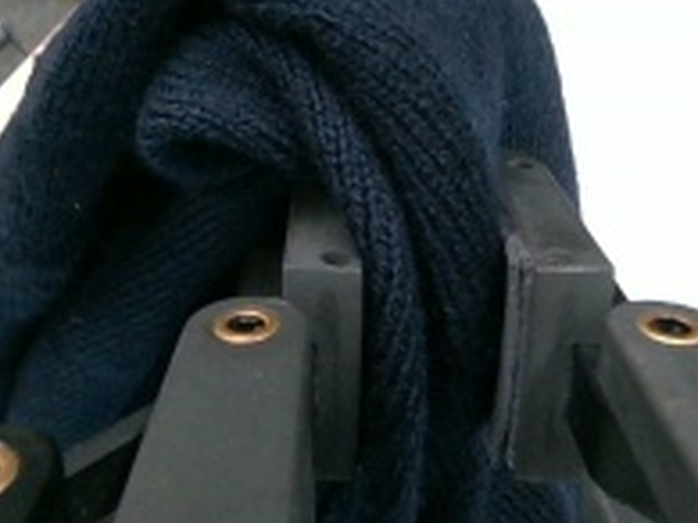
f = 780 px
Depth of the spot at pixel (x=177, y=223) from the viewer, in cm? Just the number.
10.1
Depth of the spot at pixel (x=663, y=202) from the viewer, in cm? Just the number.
37.9
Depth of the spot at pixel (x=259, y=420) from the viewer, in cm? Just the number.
6.5
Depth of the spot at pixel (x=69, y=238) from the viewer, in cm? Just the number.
9.9
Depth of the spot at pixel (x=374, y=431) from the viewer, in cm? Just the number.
9.0
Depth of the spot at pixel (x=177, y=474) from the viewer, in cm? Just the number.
5.9
